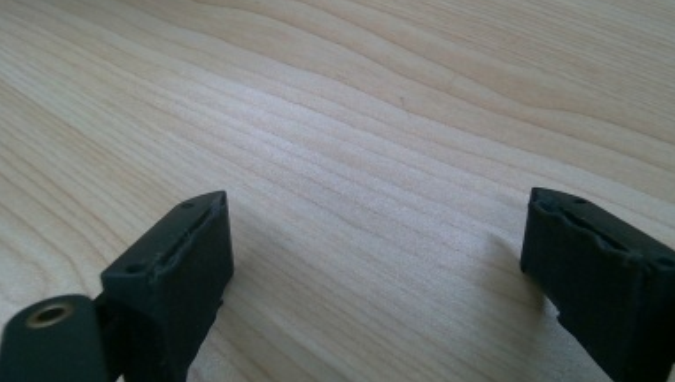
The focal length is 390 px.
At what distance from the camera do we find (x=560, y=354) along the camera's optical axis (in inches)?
3.63

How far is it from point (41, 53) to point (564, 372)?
196 millimetres

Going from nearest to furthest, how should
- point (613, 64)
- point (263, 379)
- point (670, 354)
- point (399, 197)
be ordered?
point (670, 354)
point (263, 379)
point (399, 197)
point (613, 64)

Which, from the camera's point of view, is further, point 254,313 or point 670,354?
point 254,313

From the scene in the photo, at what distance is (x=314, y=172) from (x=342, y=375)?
5.7 centimetres

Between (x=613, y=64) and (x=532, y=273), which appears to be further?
(x=613, y=64)

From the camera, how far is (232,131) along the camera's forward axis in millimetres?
125

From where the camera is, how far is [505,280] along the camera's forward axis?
10.1 cm

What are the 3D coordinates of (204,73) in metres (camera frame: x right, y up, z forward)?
(-0.047, 0.042, 0.138)

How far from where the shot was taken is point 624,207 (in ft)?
0.362

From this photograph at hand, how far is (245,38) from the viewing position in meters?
0.146

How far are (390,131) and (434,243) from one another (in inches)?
1.56

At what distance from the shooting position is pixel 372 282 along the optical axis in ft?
0.333

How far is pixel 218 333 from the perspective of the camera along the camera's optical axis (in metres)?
0.096

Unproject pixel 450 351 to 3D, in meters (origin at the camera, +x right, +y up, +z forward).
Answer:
(0.028, -0.039, 0.093)

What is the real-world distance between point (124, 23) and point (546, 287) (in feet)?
0.555

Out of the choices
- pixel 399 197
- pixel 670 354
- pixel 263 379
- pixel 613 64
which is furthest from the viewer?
pixel 613 64

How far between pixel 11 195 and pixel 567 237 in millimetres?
147

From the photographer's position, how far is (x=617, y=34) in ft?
0.477

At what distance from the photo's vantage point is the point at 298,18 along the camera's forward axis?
0.496 feet

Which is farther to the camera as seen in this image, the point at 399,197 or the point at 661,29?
the point at 661,29

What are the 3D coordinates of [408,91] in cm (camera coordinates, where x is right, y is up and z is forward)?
(2.5, 3.5, 13.3)

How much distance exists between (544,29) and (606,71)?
0.028 meters
